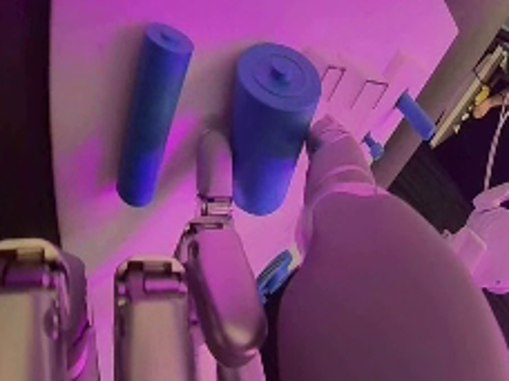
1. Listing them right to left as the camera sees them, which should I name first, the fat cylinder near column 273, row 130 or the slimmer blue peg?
The fat cylinder.
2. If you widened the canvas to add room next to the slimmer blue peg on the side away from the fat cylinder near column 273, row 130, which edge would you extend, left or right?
Left.
